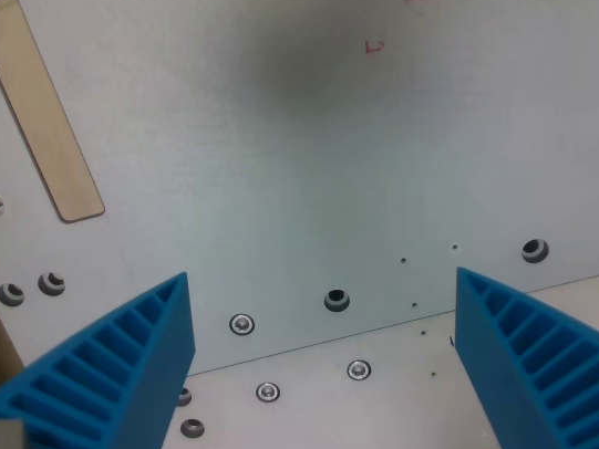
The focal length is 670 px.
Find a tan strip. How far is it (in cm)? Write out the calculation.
Position in the image: (37, 98)
Opposite edges: (7, 100), (52, 81)
Size in pixels = sqrt((52 - 7)^2 + (100 - 81)^2) = 49 px
Actual size ≈ 2.4 cm
Depth = focal length * actual size / size in pixels = 670 * 2.4 / 49 = 32.8 cm
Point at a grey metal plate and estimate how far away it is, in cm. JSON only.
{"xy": [324, 154], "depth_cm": 33.2}
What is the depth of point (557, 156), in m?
0.34
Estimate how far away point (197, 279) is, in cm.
35.9
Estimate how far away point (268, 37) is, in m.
0.31
